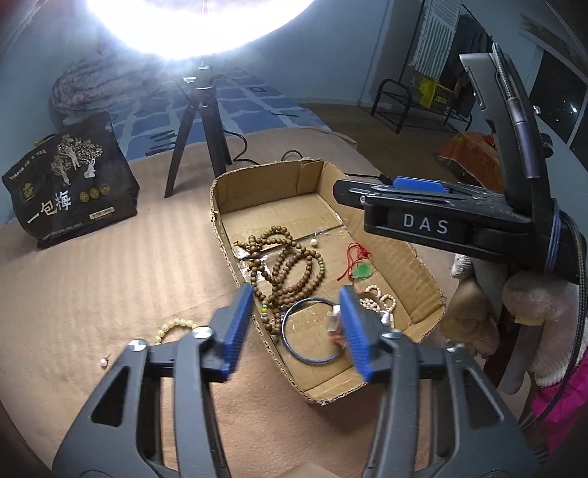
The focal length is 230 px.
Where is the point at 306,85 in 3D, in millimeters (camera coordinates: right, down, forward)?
(96, -1162, 1538)

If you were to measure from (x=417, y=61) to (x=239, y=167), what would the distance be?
1786 mm

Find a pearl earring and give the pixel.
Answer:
(103, 363)

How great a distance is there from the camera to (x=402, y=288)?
242 mm

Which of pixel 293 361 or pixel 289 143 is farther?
pixel 289 143

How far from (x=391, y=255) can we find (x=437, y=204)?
0.183 m

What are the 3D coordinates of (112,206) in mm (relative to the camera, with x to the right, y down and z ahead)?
(-265, -36, 250)

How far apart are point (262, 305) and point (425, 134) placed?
216.2cm

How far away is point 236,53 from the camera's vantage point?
44.10 inches

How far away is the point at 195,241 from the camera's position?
0.271 m

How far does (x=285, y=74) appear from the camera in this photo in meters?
1.398

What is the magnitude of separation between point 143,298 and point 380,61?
229.2 cm

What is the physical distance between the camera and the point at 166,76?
2.192 ft

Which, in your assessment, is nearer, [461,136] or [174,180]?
[174,180]

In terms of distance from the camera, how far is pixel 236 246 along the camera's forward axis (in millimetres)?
266

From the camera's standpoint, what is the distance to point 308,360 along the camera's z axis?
190mm

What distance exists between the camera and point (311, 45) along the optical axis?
1.259 metres

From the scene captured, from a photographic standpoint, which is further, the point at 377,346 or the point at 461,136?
the point at 461,136
